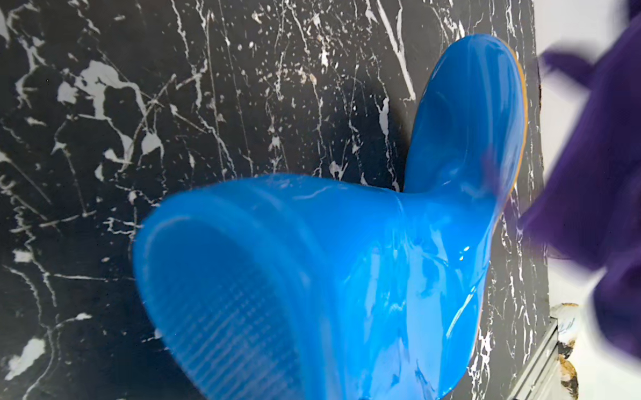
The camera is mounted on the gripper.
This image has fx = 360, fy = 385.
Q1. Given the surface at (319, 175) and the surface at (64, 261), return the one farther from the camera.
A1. Of the surface at (319, 175) and the surface at (64, 261), the more distant from the viewpoint is the surface at (319, 175).

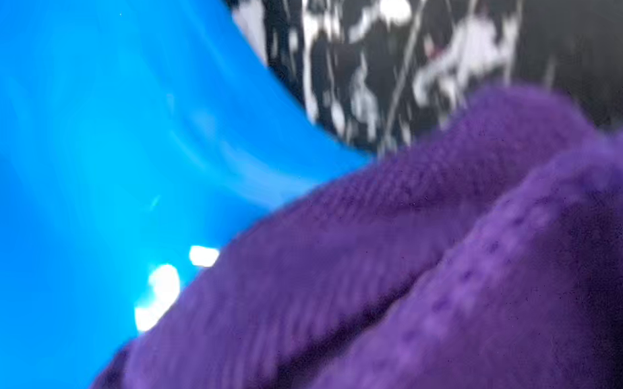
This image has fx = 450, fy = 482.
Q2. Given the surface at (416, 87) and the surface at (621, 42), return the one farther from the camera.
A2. Of the surface at (416, 87) and the surface at (621, 42), the more distant from the viewpoint is the surface at (416, 87).

